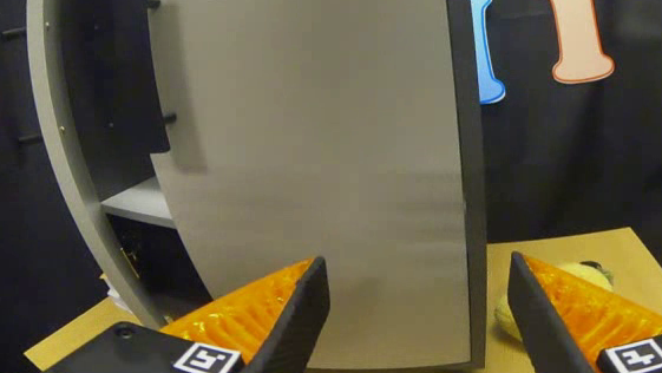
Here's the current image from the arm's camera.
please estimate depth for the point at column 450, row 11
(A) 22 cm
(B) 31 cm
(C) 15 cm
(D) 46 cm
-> A
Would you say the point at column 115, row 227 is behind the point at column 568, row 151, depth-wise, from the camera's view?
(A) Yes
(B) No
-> B
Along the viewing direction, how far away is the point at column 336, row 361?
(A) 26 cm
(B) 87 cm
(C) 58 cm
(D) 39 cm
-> D
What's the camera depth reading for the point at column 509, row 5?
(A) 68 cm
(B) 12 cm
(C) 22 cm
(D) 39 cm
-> A
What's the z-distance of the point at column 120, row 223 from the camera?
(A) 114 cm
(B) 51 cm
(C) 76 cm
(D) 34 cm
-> B
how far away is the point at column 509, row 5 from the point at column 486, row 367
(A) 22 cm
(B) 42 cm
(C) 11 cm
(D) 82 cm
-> D
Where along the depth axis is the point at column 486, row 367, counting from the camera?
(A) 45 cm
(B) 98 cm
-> A
